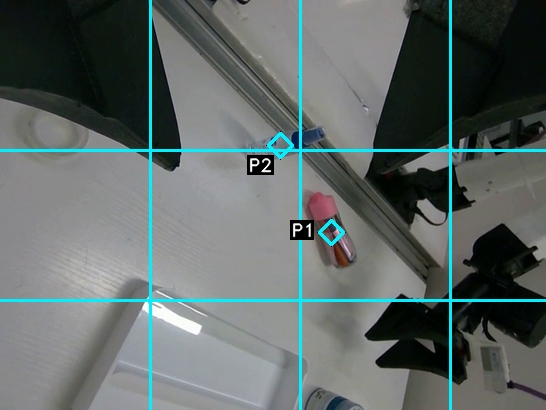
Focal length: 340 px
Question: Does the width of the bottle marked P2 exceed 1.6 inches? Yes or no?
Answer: no

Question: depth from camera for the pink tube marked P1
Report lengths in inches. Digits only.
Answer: 21.5

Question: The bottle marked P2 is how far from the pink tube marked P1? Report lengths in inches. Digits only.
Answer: 7.4

